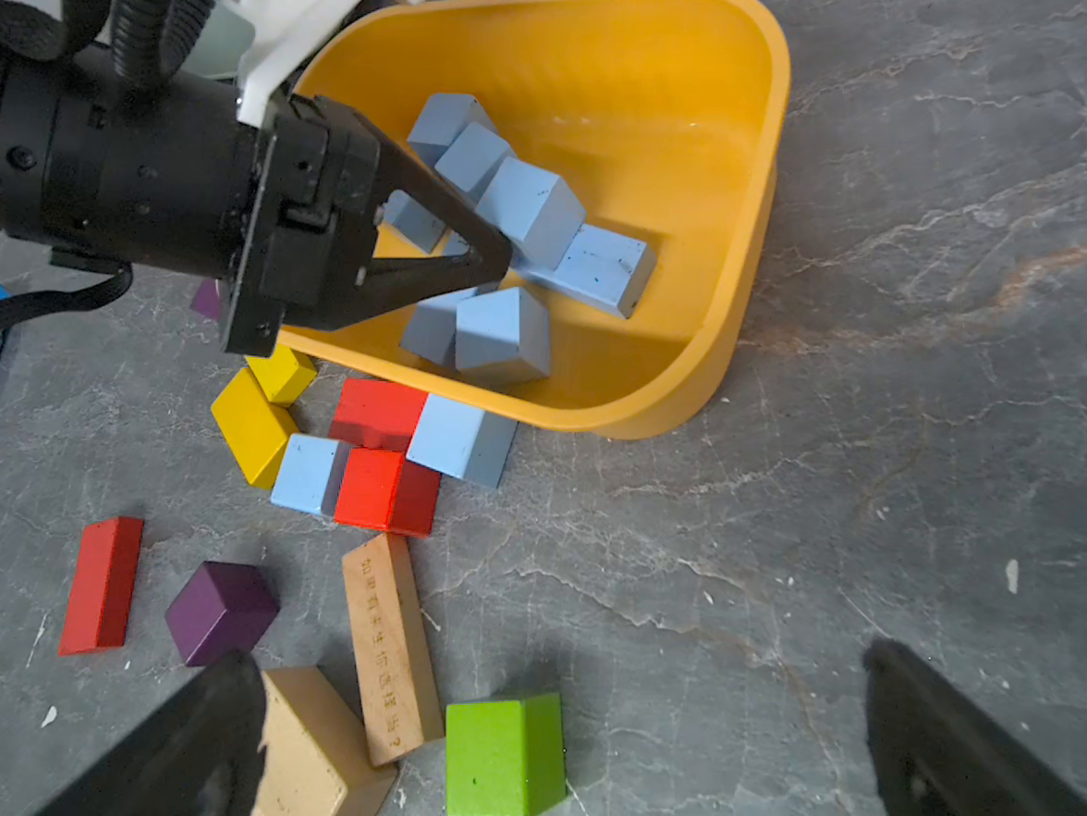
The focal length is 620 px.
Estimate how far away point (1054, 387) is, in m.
0.197
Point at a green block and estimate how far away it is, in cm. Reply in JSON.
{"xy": [503, 737], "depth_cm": 19.8}
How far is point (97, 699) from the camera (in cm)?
31.3
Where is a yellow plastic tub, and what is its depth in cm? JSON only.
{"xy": [632, 82], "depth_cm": 28.2}
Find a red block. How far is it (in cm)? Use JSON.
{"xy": [103, 587], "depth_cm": 31.8}
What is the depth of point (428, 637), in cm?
25.3
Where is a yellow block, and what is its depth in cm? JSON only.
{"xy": [257, 426], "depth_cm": 31.6}
